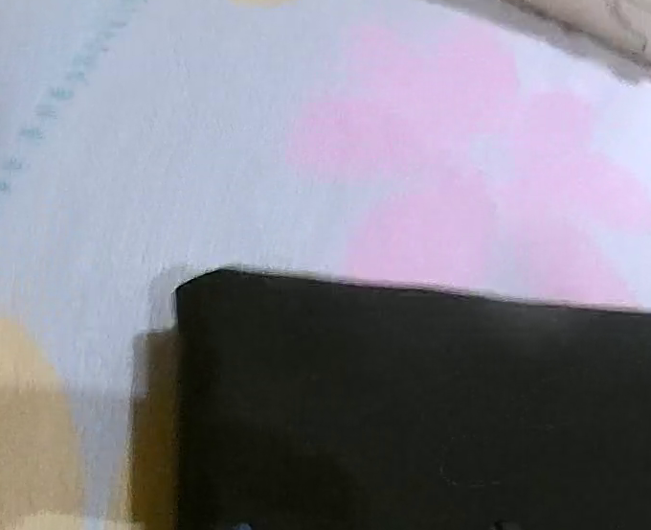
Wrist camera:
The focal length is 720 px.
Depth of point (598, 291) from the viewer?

32.0 cm.

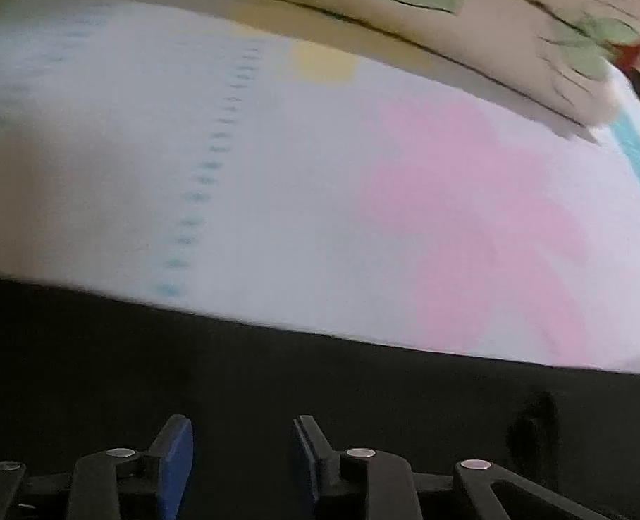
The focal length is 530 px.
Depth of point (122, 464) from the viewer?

8.9 cm.

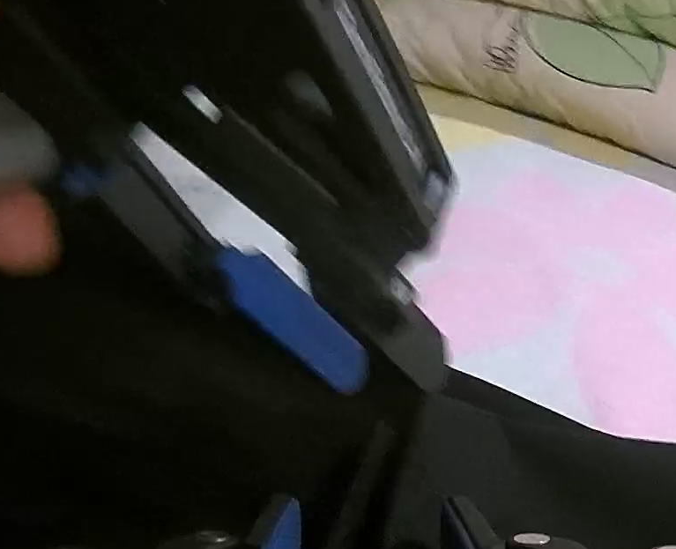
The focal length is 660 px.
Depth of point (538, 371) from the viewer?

28.5 cm.

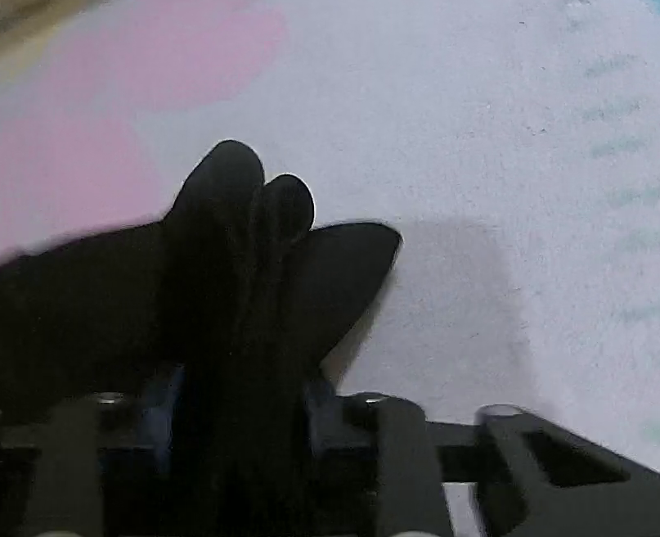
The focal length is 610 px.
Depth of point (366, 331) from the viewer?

16.8 cm.

